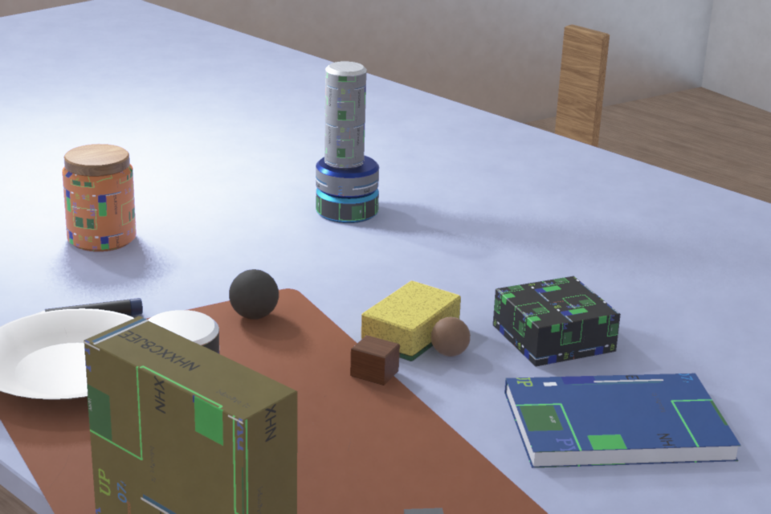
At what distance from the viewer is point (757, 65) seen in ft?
16.900

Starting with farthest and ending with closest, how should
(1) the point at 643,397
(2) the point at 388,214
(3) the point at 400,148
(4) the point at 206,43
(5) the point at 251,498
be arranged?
(4) the point at 206,43 → (3) the point at 400,148 → (2) the point at 388,214 → (1) the point at 643,397 → (5) the point at 251,498

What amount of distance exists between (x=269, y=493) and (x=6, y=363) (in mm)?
502

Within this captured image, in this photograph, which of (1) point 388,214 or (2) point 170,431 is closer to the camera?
(2) point 170,431

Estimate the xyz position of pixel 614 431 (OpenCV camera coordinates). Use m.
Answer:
(0.222, 0.169, 1.293)

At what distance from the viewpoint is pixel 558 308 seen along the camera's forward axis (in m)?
1.462

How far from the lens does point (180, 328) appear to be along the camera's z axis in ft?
4.130

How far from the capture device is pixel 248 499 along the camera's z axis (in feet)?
3.226

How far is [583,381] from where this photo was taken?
54.24 inches

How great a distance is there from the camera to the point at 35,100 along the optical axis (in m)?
2.190

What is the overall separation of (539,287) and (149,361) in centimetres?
60.2

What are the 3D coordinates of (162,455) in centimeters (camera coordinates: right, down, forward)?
(-17.2, 15.3, 103.0)

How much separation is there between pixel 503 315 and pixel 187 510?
0.559 m

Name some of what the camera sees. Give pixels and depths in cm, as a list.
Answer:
- box (556, 320): 143.5 cm
- ball (254, 294): 148.3 cm

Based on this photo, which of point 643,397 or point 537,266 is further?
point 537,266

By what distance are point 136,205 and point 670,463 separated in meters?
0.850

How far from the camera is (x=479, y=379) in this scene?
55.58 inches

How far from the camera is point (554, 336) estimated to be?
143.2 cm
